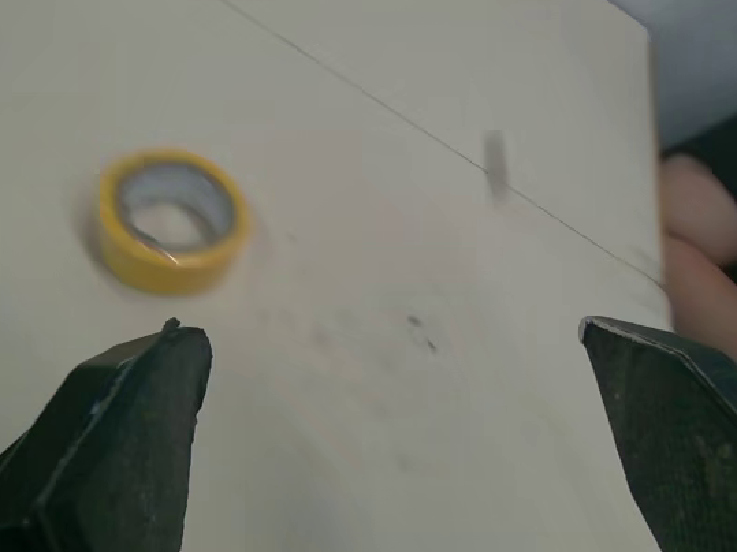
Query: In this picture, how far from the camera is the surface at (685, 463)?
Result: 7 cm or so.
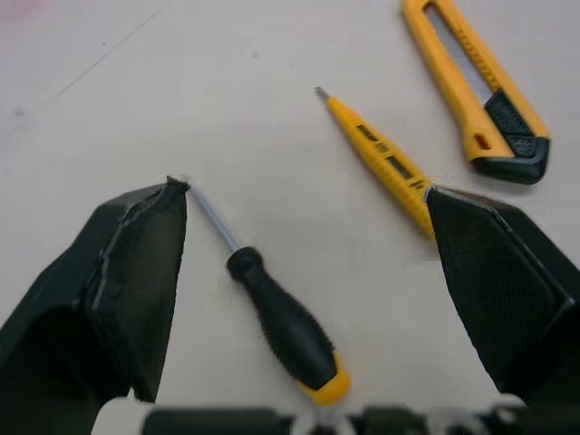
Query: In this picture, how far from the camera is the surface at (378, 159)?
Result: 19 cm or so.
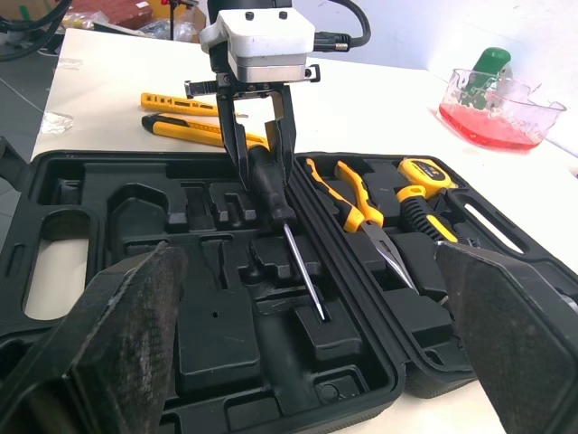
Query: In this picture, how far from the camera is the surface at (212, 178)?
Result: 30 cm or so.
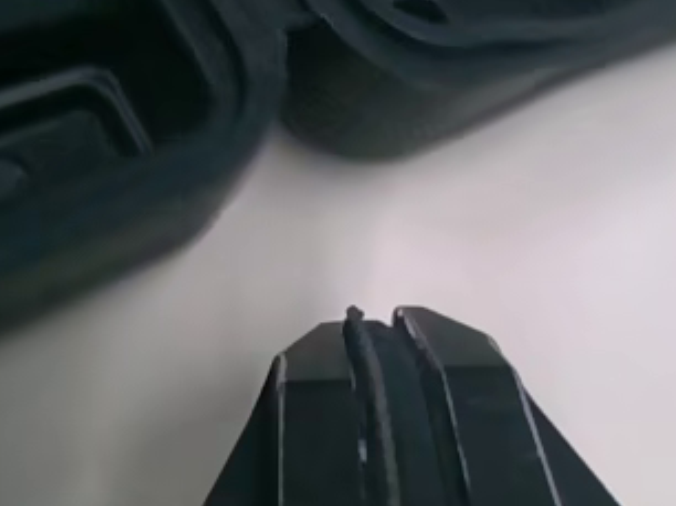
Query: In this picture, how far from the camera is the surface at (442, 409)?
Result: 7 cm or so.
